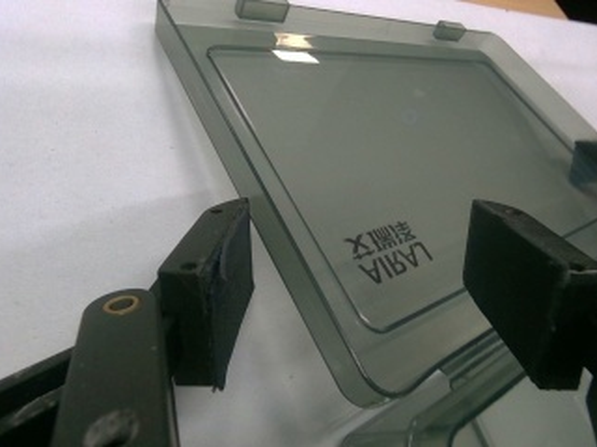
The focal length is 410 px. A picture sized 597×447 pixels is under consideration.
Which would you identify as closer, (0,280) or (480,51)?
(0,280)

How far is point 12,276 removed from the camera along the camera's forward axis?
89 mm

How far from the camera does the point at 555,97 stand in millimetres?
231

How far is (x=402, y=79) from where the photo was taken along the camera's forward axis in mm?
186

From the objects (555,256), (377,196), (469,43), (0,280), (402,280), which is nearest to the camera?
(555,256)

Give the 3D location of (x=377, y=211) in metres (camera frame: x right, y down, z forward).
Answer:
(0.027, -0.004, 0.134)

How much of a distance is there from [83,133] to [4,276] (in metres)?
0.042

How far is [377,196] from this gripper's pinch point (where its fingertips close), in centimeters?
3.3

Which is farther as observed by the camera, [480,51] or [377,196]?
[480,51]

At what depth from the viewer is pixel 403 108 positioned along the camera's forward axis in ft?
0.575

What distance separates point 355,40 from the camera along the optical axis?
0.608ft

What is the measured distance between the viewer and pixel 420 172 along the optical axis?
0.530ft

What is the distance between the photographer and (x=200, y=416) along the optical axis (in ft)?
0.304

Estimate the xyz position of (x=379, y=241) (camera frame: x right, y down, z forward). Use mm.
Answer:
(25, 5, 125)

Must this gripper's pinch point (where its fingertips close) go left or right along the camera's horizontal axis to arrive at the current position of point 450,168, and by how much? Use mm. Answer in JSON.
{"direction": "right", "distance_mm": 50}

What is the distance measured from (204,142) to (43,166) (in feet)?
0.140

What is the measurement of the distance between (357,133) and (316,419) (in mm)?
99

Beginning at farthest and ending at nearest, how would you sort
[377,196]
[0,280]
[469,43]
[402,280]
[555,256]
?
[469,43], [377,196], [402,280], [0,280], [555,256]

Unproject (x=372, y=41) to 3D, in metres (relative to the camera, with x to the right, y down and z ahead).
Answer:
(0.035, -0.086, 0.190)

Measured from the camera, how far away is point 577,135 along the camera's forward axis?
229 mm

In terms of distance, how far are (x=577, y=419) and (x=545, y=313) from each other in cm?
10.5

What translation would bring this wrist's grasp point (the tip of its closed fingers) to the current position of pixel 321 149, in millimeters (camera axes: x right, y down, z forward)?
(-8, -27, 26)

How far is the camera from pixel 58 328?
8.9cm

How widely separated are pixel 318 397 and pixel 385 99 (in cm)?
12.3

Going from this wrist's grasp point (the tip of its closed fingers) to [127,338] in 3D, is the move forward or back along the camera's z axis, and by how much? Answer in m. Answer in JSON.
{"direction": "back", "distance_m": 0.056}

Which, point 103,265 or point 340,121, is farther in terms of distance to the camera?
point 340,121

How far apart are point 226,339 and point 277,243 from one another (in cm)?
3.1
